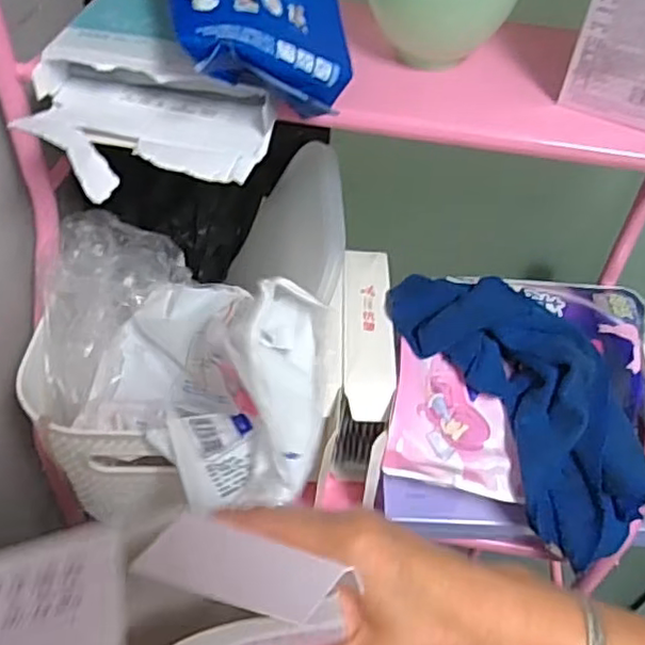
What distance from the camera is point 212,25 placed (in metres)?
0.308

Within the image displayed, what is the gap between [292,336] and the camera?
0.396 m

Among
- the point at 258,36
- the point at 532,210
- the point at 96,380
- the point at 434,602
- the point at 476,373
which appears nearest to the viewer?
the point at 434,602

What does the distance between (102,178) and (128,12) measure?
0.366 feet

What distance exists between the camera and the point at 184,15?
1.043 feet

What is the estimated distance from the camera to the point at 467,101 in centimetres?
51.2

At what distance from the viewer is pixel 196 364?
0.476m

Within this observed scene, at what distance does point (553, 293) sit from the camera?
58.6 cm

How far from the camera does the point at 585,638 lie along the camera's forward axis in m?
0.279

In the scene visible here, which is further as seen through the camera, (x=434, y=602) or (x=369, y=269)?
(x=369, y=269)

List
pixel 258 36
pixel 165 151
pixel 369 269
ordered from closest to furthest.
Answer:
1. pixel 258 36
2. pixel 165 151
3. pixel 369 269

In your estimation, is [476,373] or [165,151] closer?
[165,151]

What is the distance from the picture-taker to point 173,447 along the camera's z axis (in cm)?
39.8

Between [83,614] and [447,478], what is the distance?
361mm

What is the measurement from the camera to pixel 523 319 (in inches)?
19.68

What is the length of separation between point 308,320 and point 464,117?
0.765ft

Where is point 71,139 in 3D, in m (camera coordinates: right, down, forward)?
(-0.128, -0.094, 0.345)

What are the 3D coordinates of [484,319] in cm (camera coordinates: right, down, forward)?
(12.4, -0.3, 50.2)

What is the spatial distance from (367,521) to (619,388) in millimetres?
339

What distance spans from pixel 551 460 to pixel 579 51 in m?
0.272

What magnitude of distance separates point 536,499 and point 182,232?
34.9 cm

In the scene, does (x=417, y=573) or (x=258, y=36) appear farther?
(x=258, y=36)

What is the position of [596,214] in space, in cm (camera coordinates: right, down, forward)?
(25.5, -10.0, 60.9)
